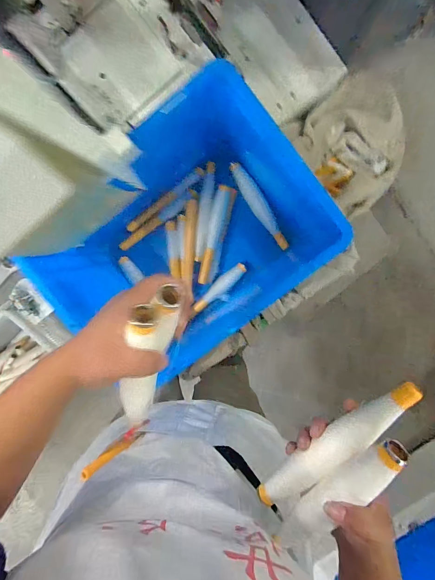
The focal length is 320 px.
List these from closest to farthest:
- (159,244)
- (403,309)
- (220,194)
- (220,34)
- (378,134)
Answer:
1. (220,194)
2. (159,244)
3. (220,34)
4. (378,134)
5. (403,309)

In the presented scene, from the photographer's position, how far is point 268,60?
93.7 cm

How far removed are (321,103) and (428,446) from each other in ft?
4.51

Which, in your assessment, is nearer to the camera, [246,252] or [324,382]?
[246,252]

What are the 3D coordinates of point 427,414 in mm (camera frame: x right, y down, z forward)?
(867, 515, 1310)

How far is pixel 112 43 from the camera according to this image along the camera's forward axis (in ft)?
3.21

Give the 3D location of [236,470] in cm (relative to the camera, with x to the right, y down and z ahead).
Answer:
(2.7, 25.2, 44.5)

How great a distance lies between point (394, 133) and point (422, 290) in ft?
1.95

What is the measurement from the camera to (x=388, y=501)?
3.960 feet

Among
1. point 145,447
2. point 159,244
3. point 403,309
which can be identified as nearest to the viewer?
point 145,447

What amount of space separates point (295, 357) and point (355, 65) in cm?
108.7

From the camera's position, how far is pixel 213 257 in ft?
2.25

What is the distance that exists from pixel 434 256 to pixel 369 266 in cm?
22.3

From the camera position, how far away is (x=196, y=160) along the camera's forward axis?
25.71 inches

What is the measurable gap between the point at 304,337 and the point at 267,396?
29.2cm

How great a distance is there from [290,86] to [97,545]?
1117 millimetres

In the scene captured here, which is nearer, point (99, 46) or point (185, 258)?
point (185, 258)

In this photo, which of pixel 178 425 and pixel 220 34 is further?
pixel 220 34

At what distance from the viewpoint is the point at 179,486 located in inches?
14.06

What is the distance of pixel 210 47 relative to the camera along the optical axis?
939 millimetres

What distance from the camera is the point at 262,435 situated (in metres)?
0.58

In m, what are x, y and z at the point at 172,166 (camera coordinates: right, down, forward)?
(-0.092, -0.254, 0.651)

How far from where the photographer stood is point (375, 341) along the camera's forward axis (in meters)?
1.28
